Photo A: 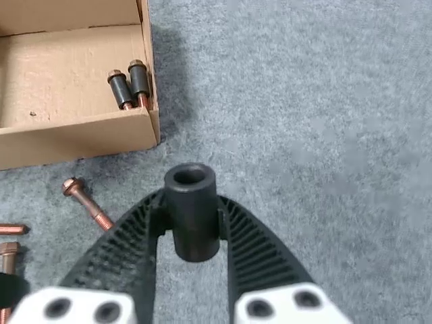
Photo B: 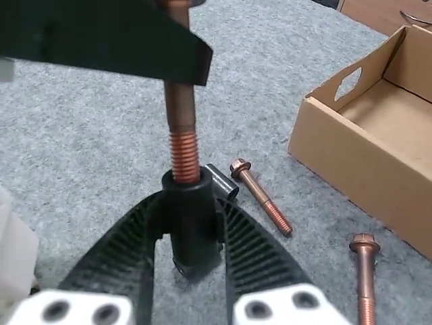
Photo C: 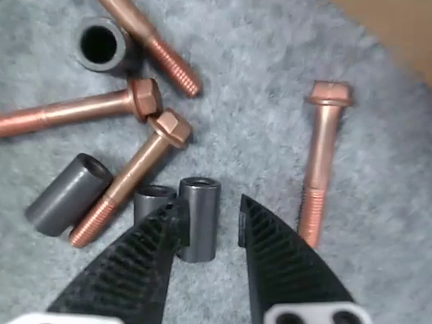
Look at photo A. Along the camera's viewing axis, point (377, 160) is 306 mm out.
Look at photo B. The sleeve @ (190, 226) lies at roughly 121 mm from the camera.
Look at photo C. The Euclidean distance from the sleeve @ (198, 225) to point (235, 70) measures 66 mm.
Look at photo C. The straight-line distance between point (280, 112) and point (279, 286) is 78 mm.
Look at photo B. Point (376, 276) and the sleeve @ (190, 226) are 165 mm apart.
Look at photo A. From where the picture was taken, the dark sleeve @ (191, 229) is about 123 mm away.
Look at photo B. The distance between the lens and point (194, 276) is 215 mm.
